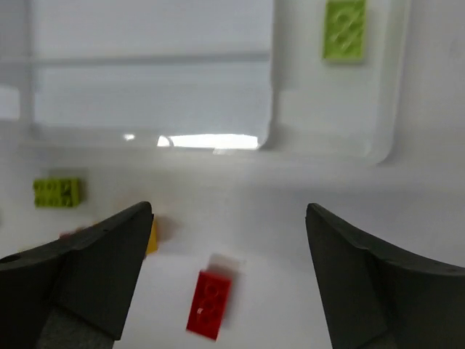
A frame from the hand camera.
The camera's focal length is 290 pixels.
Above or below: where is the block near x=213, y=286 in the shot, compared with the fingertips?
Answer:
below
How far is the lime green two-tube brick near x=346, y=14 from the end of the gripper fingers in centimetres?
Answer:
18.0 cm
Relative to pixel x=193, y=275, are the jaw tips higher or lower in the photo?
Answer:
higher
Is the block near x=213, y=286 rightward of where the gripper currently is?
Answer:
no
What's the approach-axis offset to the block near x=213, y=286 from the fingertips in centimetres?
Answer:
0.8 cm
